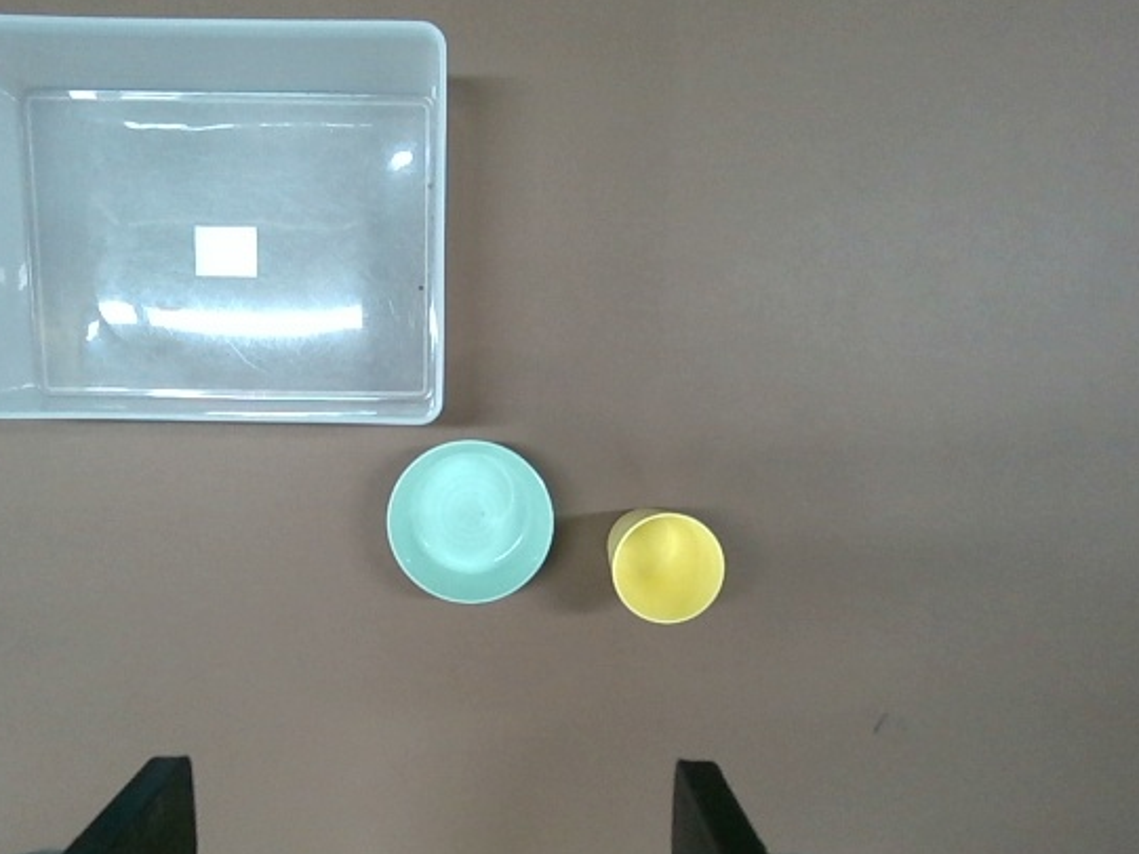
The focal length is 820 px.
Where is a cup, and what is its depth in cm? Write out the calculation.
Position in the image: (668, 560)
Endpoints: (611, 566), (723, 566)
Size in the image = 723 - 611 = 112 px
Real size ~ 7.6 cm
Distance from the camera = focal length * real size / size in the image = 820 * 7.6 / 112 = 55.6 cm
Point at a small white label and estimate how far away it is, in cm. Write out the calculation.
Position in the image: (222, 249)
Endpoints: (194, 251), (255, 251)
Size in the image = 255 - 194 = 61 px
Real size ~ 4.5 cm
Distance from the camera = focal length * real size / size in the image = 820 * 4.5 / 61 = 60.5 cm
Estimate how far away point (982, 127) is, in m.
0.589
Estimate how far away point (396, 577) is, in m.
0.638
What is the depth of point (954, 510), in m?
0.634
